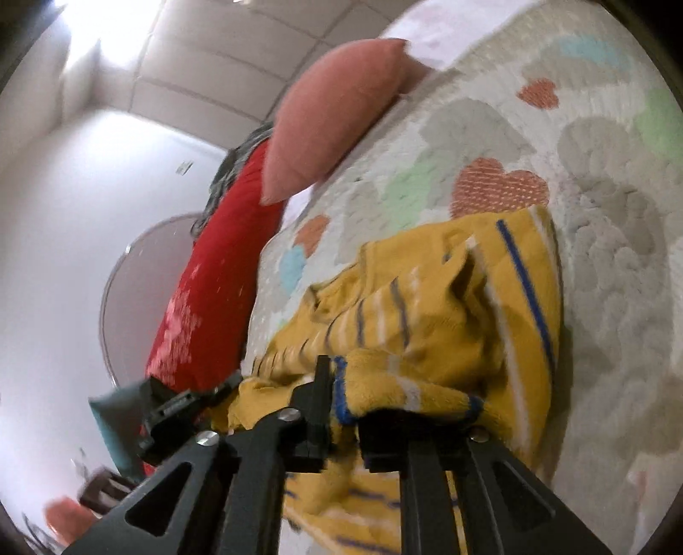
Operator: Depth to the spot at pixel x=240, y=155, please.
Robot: 101.2cm
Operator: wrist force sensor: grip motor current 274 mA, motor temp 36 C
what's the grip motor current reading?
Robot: 274 mA
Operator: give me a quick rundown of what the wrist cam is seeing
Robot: The gripper is over a bed with a quilted, heart-patterned cover, and a yellow striped piece of clothing is at its jaws. Pink and red pillow-like items sit further back on the bed. Behind them are a pale wall and a tiled ceiling.
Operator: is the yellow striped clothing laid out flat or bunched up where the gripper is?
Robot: It's bunched up at the gripper.
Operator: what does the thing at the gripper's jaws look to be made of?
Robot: Soft fabric
